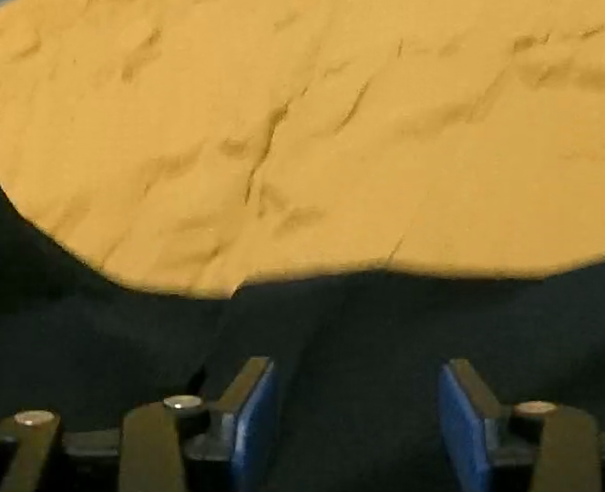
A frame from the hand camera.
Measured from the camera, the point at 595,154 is 13.9 in away.
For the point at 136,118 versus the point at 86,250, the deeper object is the point at 136,118.
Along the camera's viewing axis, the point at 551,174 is 13.6 in out.
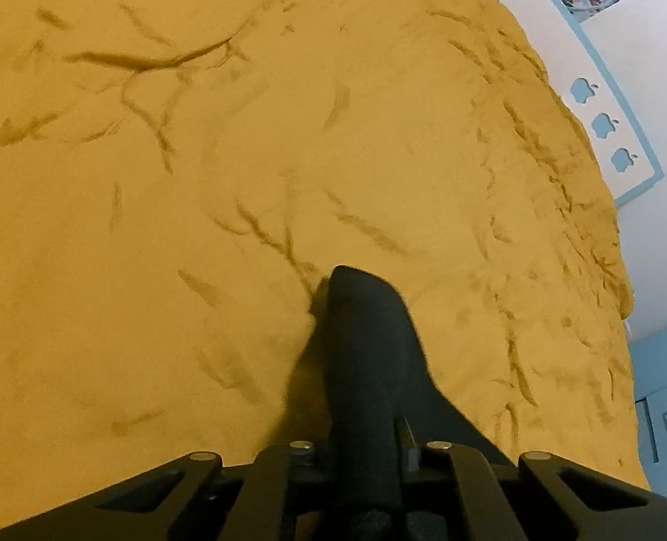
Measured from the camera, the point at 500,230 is 21.0 in away.
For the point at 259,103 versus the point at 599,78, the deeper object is the point at 599,78.
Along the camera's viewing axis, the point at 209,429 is 6.0 in out.
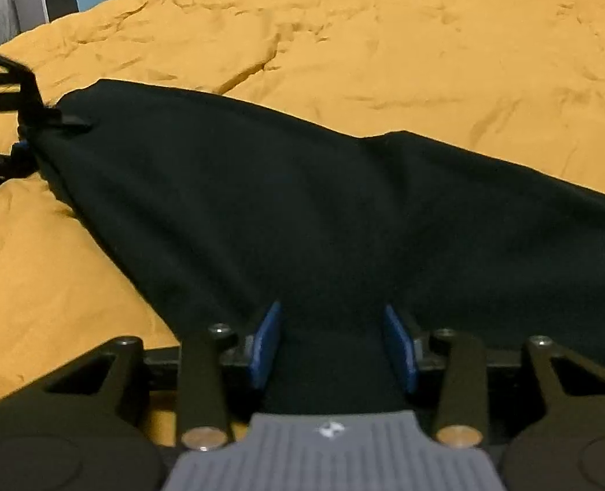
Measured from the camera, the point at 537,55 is 13.1 in away.
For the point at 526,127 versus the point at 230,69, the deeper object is the point at 230,69.
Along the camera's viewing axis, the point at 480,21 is 17.8 in out.
